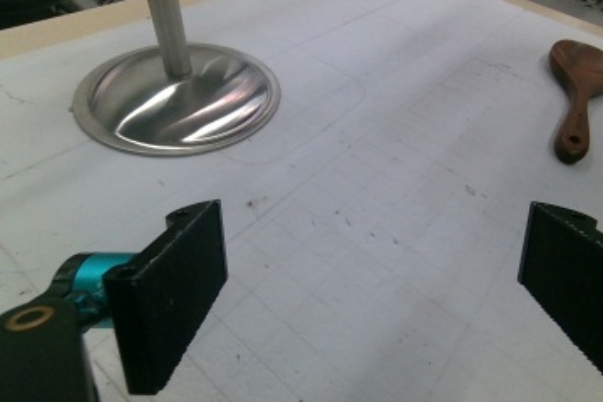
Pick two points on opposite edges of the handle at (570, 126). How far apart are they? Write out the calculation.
True size ≈ 2.4 cm
Edges: (560, 126), (588, 126)
Size in the image = 588 − 560 = 28 px
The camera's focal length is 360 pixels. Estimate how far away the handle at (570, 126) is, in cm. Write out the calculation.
Distance from the camera = focal length × true size / size in the image = 360 × 2.4 / 28 = 30.9 cm
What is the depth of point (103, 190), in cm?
21.2
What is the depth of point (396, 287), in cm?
19.3
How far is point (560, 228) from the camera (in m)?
0.082
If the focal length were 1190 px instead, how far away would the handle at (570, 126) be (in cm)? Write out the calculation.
Distance from the camera = focal length × true size / size in the image = 1190 × 2.4 / 28 = 102.0 cm
